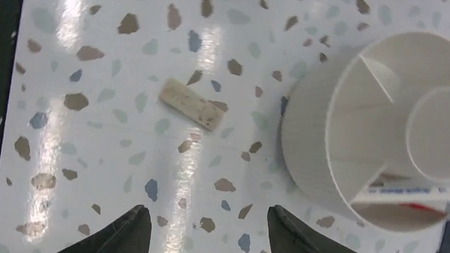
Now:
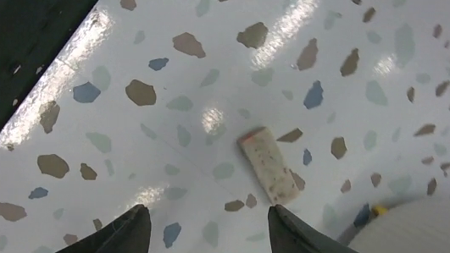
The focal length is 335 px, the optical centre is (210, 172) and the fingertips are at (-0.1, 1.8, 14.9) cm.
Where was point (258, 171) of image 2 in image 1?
[183, 110]
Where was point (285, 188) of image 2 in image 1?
[209, 113]
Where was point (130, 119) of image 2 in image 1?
[79, 122]
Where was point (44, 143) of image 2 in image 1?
[30, 168]
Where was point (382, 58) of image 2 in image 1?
out of view
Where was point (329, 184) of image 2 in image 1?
[244, 96]
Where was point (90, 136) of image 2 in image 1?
[57, 148]
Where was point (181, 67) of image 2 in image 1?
[93, 70]
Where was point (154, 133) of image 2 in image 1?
[99, 123]
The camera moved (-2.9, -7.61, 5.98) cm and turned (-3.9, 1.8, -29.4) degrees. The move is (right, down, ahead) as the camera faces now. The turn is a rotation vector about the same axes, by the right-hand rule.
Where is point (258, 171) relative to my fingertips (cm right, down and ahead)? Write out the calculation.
In image 1: (183, 110)
Lens distortion: small
With the camera's turn undone = (183, 110) rotated by (3.9, -1.8, 29.4) degrees = (213, 79)
Shift in y = 79 − 171 = -92 px
Pixels from centre = 79 − 172 = -93 px
Depth = (focal length × move down − pixels from centre × move ahead) / shift = (335 × (-7.61) − (-93) × 5.98) / (-92) = (-2549.35 − (-556.14)) / (-92) = -1993.21 / (-92) = 21.7 cm
Right of the camera = (x − centre x) × depth / focal length = (258 − 210) × 21.7 / 335 = 3.1 cm
Down from the camera = (y − centre y) × depth / focal length = (171 − 172) × 21.7 / 335 = -0.1 cm
From the fingertips = (right, down, depth) − fingertips = (3.1, -0.1, 21.7) − (-0.1, 1.8, 14.9) = (3.2, -1.9, 6.8) cm
If I closed now, would that point be between the fingertips? no
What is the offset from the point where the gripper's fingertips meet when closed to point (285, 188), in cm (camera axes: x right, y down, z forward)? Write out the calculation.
In image 1: (209, 113)
Lens distortion: small
With the camera's turn undone = (209, 113) rotated by (3.9, -1.8, 29.4) degrees = (234, 95)
Shift in y = 95 − 188 = -93 px
Pixels from centre = 95 − 172 = -77 px
Depth = (focal length × move down − pixels from centre × move ahead) / shift = (335 × (-7.61) − (-77) × 5.98) / (-93) = (-2549.35 − (-460.46)) / (-93) = -2088.89 / (-93) = 22.5 cm
Right of the camera = (x − centre x) × depth / focal length = (285 − 210) × 22.5 / 335 = 5.0 cm
Down from the camera = (y − centre y) × depth / focal length = (188 − 172) × 22.5 / 335 = 1.1 cm
From the fingertips = (right, down, depth) − fingertips = (5.0, 1.1, 22.5) − (-0.1, 1.8, 14.9) = (5.1, -0.7, 7.6) cm
If I closed now, would that point be between the fingertips? no
